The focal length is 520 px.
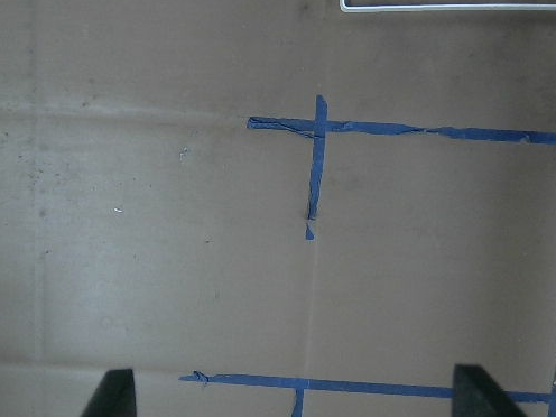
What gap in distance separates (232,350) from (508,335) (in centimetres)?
25.4

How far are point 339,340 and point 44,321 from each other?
0.902 feet

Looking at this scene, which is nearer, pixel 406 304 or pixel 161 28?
pixel 161 28

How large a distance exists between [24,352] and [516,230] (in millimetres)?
466

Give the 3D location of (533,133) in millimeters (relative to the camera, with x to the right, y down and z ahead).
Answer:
(221, -65, 462)

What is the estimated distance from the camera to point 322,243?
47.4cm

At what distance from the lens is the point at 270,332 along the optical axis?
48.8 cm

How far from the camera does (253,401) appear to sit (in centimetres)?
50.0

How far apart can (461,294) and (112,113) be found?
13.87 inches

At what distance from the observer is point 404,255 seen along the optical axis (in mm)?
478

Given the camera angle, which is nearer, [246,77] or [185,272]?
[246,77]

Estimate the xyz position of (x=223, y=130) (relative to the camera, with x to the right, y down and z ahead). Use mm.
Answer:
(-48, -68, 454)

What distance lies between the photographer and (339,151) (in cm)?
46.0

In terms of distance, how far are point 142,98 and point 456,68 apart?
27.1 centimetres

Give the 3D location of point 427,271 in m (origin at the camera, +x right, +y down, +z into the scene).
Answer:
(0.135, 0.057, 0.481)

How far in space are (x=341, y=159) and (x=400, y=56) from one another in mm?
101

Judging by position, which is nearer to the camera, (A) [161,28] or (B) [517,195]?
(A) [161,28]

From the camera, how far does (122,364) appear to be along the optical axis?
490 mm

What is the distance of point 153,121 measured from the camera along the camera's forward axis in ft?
1.48

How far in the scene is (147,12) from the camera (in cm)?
43.5

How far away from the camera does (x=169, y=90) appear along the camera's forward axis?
0.45 metres
